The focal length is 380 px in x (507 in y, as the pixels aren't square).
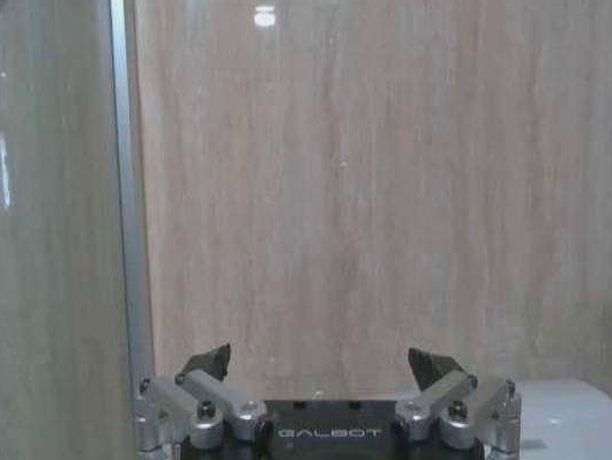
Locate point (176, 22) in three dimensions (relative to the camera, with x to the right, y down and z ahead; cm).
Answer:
(-26.0, -30.9, 74.7)

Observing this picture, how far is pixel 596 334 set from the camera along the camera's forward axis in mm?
788

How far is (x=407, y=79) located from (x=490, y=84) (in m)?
0.182

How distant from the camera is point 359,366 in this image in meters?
0.763

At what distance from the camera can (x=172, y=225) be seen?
2.485ft

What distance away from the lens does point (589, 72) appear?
31.81 inches

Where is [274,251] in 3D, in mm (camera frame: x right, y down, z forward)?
(-67, 34, 766)

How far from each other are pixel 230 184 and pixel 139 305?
250 millimetres

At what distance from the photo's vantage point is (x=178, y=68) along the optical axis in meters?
0.758

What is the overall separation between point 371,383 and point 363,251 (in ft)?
0.668

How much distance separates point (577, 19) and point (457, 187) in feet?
1.275

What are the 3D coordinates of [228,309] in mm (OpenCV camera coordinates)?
(-160, 121, 758)

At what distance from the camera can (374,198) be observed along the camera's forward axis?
0.779m

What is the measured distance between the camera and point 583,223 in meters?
0.796

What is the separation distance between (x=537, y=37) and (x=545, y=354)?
20.05 inches

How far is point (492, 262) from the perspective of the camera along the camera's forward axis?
0.784 m

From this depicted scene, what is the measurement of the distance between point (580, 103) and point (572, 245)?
0.232 metres

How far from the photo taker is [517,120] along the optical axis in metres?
0.798
